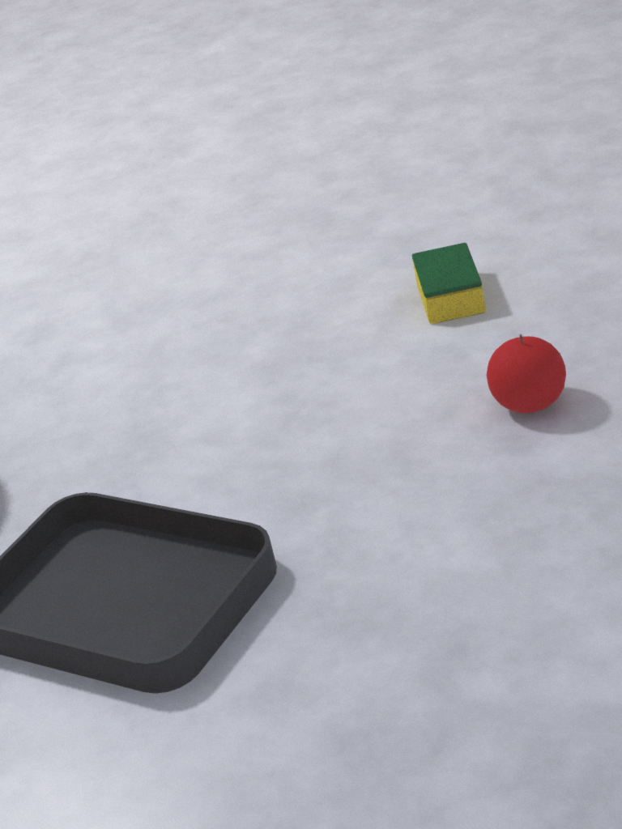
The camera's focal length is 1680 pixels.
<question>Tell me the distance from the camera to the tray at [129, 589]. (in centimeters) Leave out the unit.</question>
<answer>150</answer>
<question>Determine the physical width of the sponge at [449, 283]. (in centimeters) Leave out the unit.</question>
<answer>7</answer>
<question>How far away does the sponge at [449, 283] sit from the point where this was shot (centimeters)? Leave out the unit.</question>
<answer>177</answer>
